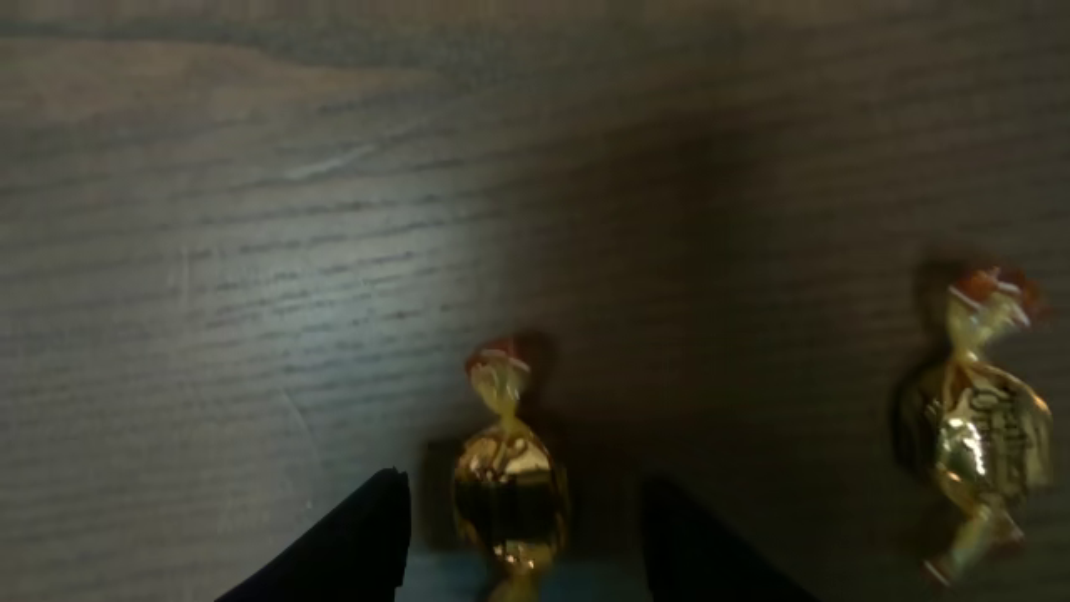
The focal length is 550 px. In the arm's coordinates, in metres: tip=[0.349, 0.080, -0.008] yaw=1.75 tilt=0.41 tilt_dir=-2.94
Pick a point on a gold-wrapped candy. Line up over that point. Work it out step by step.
Gold-wrapped candy: at (510, 490)
Spot straight below the gripper: (533, 474)
Gap right in the picture ~ -0.004 m
Gap up in the picture ~ 0.000 m
Picture right, in the arm's axes = (cos(yaw), sin(yaw)) = (cos(1.75), sin(1.75)) = (-0.178, 0.984)
Picture up, in the arm's axes = (-sin(yaw), cos(yaw)) = (-0.984, -0.178)
Move = gap right * picture right + gap up * picture up = -0.004 * (-0.178, 0.984) + 0.000 * (-0.984, -0.178) = (0.001, -0.004) m
Goal = tip + move = (0.349, 0.080) + (0.001, -0.004) = (0.350, 0.076) m
Distance to move = sqrt(0.001**2 + (-0.004)**2) = 0.004 m
Already lined up (within 0.02 m)? 0.004 < 0.02, so yes
